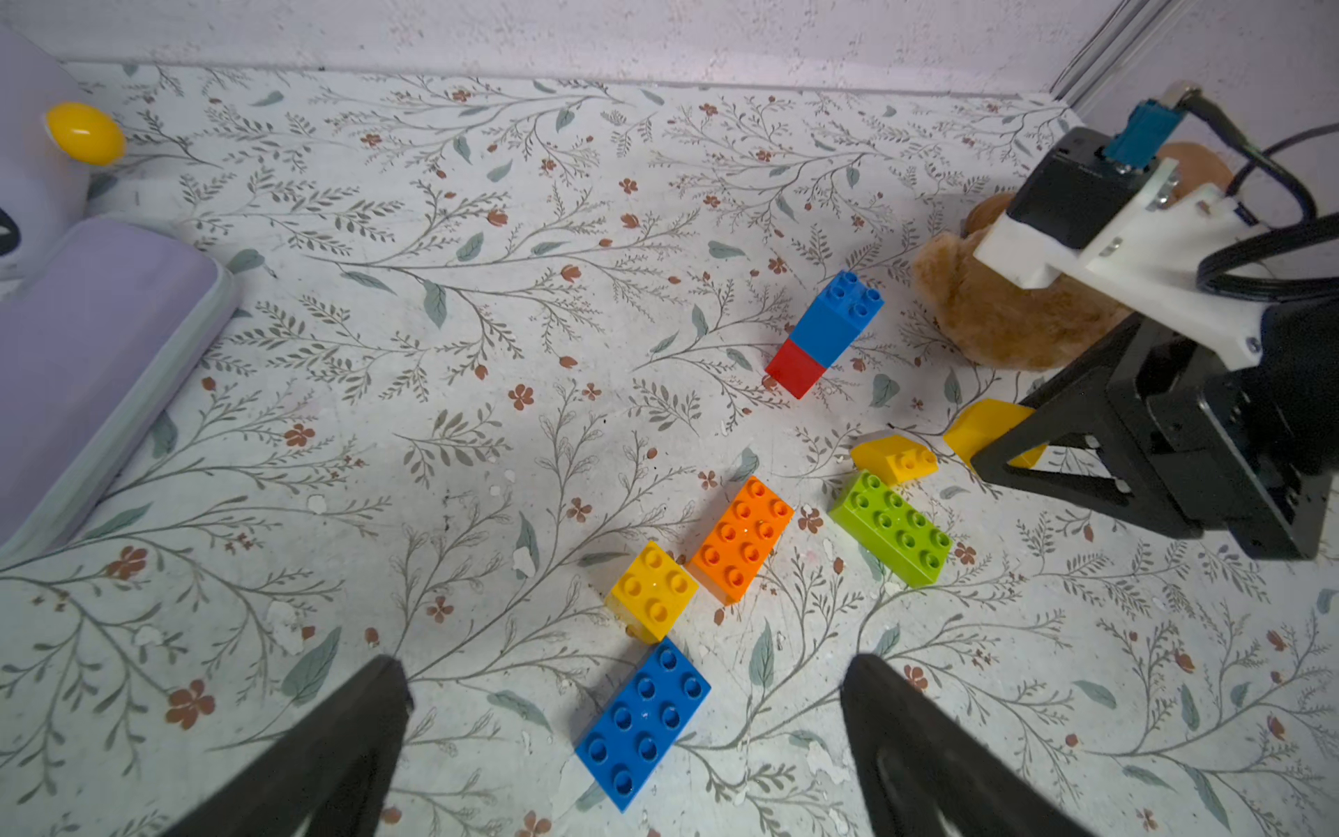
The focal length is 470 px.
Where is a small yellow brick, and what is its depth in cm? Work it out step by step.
Pixel: (653, 591)
Edge pixels: (624, 573), (679, 616)
Span in pixels = sqrt((679 - 624)**2 + (616 - 573)**2) = 70 px
Real span ~ 3.1 cm
Depth = focal length * real span / span in pixels = 470 * 3.1 / 70 = 20.8 cm
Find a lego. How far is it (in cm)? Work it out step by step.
Pixel: (872, 513)
Edge pixels: (874, 554), (913, 508)
Span in pixels = sqrt((913 - 874)**2 + (554 - 508)**2) = 60 px
Real span ~ 3.5 cm
Depth = focal length * real span / span in pixels = 470 * 3.5 / 60 = 27.4 cm
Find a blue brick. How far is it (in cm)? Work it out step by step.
Pixel: (625, 745)
Edge pixels: (611, 700), (671, 745)
Span in pixels = sqrt((671 - 611)**2 + (745 - 700)**2) = 75 px
Real span ~ 3.3 cm
Depth = focal length * real span / span in pixels = 470 * 3.3 / 75 = 20.7 cm
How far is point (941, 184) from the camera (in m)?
0.455
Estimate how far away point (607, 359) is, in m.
0.317
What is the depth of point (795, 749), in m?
0.234
